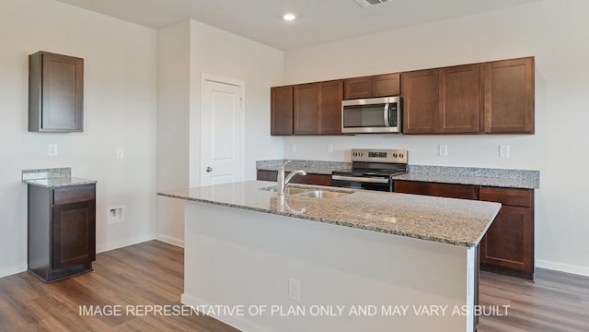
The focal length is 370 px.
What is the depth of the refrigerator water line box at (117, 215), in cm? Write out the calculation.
Edge pixels: (116, 206), (116, 222)
Real size ≈ 19.4 cm
Size in the image = 222 − 206 = 16 px
Distance = focal length × real size / size in the image = 370 × 19.4 / 16 = 448.6 cm
